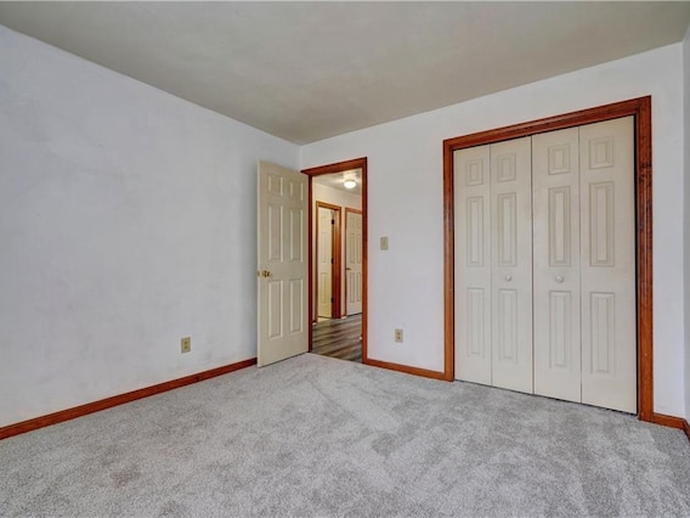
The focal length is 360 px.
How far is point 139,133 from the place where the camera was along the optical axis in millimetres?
2591

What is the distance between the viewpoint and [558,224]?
262 cm

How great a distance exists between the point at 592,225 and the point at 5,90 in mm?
3726

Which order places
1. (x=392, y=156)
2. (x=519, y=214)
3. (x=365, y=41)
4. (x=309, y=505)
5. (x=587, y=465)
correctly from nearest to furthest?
(x=309, y=505)
(x=587, y=465)
(x=365, y=41)
(x=519, y=214)
(x=392, y=156)

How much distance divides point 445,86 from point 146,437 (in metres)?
3.05

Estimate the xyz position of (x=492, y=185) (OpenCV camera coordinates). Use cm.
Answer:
(117, -58, 289)

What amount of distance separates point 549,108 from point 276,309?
9.20 ft

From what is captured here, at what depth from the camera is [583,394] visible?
8.29 ft

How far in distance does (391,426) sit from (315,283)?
395 centimetres

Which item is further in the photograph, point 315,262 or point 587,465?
point 315,262

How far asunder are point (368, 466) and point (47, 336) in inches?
80.1

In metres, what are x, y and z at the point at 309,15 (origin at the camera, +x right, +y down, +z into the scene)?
(-0.19, -1.29, 1.89)

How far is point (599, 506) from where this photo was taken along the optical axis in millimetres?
1485

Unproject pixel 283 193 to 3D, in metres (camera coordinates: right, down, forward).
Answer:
(-0.63, -0.66, 3.62)

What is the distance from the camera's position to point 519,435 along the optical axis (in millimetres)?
2064

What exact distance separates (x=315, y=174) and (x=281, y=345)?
1894 millimetres

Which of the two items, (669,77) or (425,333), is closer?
(669,77)

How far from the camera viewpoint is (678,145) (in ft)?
7.30

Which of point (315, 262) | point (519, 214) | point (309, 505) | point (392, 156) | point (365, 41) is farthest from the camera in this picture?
point (315, 262)

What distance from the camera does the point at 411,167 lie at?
3.26 m

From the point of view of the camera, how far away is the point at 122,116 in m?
2.49

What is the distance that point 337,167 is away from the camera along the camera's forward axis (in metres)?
3.79
